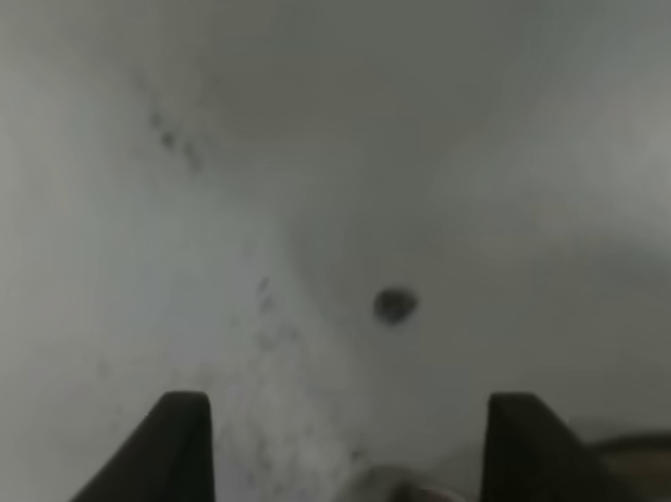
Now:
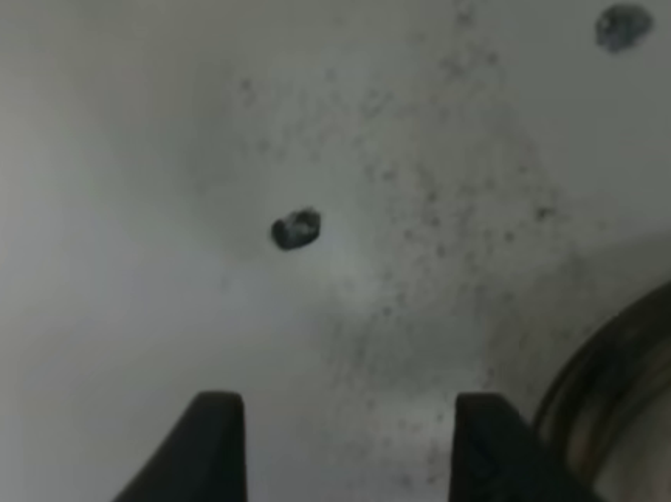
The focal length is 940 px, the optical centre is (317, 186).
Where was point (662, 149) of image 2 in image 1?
[439, 399]
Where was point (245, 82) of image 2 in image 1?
[101, 365]
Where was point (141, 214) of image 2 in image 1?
[32, 474]
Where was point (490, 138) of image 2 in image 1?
[301, 397]
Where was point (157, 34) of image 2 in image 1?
[29, 332]
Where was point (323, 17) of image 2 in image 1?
[156, 311]
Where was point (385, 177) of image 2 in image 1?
[223, 431]
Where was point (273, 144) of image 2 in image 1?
[129, 412]
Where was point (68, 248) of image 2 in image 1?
out of view
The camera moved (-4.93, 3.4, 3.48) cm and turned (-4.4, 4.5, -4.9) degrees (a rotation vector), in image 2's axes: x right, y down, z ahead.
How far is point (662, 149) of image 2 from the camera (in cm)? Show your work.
Match in image 1: (439, 399)
Lens distortion: small
Without the rotation = (439, 399) rotated by (4.4, -4.5, 4.9) degrees = (348, 329)
Parallax in x = 348 - 662 = -314 px
Pixels from centre = 348 - 317 = 31 px
Depth = (focal length * move right - pixels from centre * move ahead) / parallax = (940 * (-4.93) - 31 * 3.48) / (-314) = (-4634.2 - 107.88) / (-314) = -4742.08 / (-314) = 15.1 cm
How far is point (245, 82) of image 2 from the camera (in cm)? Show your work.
Match in image 1: (101, 365)
Lens distortion: small
Without the rotation = (101, 365) rotated by (4.4, -4.5, 4.9) degrees = (13, 272)
Parallax in x = 13 - 245 = -232 px
Pixels from centre = 13 - 317 = -304 px
Depth = (focal length * move right - pixels from centre * move ahead) / parallax = (940 * (-4.93) - (-304) * 3.48) / (-232) = (-4634.2 - (-1057.92)) / (-232) = -3576.28 / (-232) = 15.4 cm
